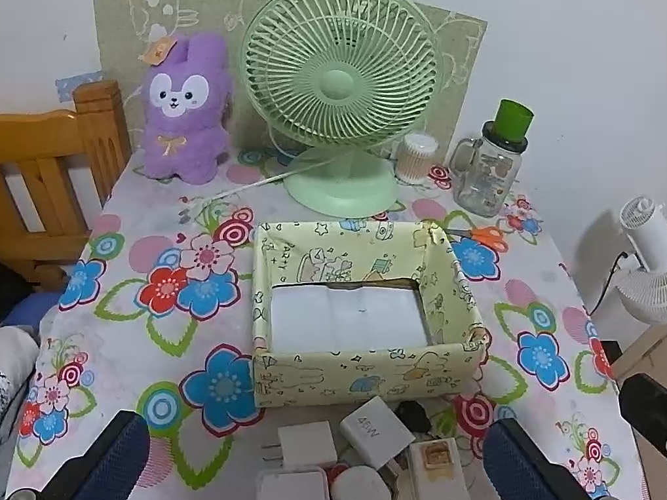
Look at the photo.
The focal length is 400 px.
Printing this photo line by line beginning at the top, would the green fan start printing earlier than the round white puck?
yes

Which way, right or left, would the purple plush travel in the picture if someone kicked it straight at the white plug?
right

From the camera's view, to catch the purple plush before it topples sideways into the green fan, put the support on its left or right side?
right

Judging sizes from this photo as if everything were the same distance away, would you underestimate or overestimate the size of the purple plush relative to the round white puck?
underestimate

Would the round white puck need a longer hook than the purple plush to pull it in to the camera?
no

